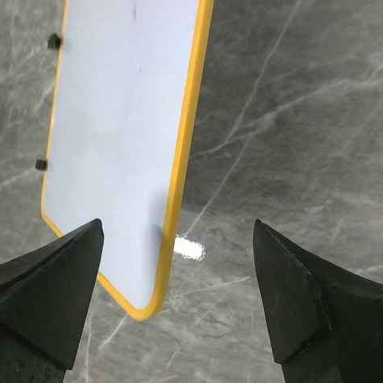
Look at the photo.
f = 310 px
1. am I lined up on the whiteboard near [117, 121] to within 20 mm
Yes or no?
no
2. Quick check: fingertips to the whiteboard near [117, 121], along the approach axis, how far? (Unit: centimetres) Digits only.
9.7
